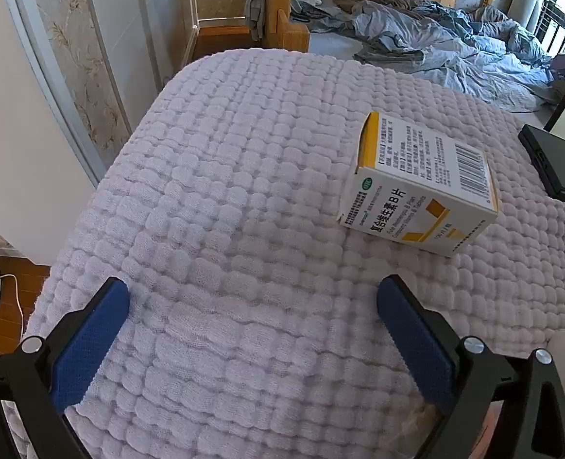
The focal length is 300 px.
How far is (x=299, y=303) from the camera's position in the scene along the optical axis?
0.461 feet

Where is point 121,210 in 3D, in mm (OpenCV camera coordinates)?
(-93, -10, 156)

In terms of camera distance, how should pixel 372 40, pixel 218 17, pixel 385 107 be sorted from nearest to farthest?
pixel 385 107 < pixel 372 40 < pixel 218 17

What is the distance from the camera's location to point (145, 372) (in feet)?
0.367

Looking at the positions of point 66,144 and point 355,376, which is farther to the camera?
point 66,144

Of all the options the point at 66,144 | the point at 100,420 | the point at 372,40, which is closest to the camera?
the point at 100,420

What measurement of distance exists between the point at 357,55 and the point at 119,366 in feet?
4.046

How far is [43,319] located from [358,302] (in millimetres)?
162

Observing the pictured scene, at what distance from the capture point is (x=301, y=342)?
0.131 metres

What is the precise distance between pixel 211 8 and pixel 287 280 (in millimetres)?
2477

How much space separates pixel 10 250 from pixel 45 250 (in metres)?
0.378

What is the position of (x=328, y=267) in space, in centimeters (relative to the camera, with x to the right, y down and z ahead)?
(2.4, 2.0, 15.1)

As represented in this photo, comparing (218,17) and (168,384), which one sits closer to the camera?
(168,384)

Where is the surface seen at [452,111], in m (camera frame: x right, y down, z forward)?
(0.163, -0.105, 0.233)

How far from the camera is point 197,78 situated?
0.228 meters

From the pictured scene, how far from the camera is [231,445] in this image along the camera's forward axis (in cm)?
10.5

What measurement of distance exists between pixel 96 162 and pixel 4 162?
0.242 m

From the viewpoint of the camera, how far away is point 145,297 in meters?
0.134

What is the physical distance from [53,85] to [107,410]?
48.0 centimetres

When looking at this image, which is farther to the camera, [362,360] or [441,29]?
[441,29]

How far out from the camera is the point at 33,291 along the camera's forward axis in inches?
34.70

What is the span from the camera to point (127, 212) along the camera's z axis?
0.156m

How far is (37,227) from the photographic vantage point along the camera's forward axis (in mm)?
665
